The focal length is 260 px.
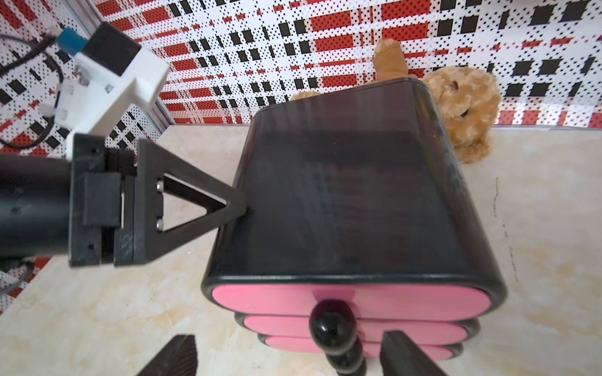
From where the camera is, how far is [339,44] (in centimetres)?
48.4

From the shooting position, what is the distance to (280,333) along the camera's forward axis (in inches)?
9.16

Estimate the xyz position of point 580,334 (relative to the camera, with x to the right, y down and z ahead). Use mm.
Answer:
(267, 133, 265)

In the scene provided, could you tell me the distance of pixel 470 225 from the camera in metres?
0.17

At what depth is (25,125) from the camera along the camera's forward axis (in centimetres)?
50.0

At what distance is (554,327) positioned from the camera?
27.2cm

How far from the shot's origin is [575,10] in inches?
14.28

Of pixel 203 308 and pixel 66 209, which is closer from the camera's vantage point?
pixel 66 209

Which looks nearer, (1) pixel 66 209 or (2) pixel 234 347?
(1) pixel 66 209

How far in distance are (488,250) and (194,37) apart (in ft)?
2.01

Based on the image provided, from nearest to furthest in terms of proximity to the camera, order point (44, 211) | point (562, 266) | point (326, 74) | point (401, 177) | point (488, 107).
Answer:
point (44, 211) < point (401, 177) < point (562, 266) < point (488, 107) < point (326, 74)

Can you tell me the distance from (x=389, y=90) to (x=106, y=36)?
0.24 m

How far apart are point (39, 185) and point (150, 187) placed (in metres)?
0.06

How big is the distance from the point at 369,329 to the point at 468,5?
428mm

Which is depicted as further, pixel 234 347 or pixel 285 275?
pixel 234 347

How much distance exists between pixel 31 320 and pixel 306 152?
22.29 inches

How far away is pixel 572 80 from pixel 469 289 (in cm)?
44.1

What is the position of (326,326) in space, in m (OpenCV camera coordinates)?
(0.015, 0.079, 0.158)

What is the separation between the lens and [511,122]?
0.47 m

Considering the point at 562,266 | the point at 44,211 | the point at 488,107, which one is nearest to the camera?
the point at 44,211

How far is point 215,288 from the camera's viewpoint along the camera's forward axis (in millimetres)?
175

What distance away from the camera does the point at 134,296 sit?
16.00 inches

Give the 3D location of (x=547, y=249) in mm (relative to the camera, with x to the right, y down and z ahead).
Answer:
(284, 68, 321)
